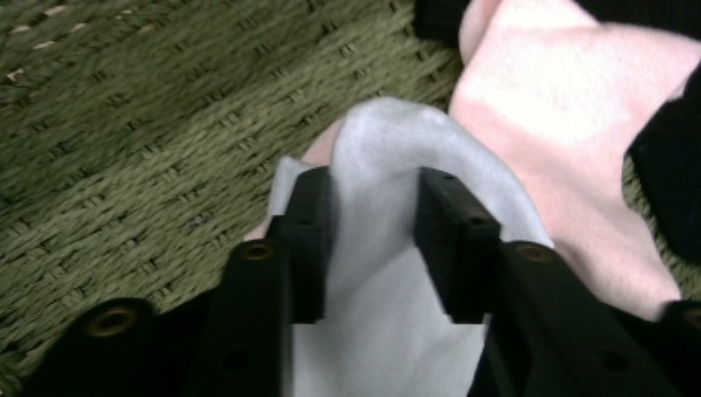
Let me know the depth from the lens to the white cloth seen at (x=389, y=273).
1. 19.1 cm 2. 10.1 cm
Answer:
2
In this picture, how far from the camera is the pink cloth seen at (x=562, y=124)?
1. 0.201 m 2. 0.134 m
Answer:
2
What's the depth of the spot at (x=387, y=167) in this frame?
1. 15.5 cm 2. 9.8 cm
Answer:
2
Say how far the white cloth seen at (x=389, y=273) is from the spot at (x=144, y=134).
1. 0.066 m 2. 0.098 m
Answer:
2
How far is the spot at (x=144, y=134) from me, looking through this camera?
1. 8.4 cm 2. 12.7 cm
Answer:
2
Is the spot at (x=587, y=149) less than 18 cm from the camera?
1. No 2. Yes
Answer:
2
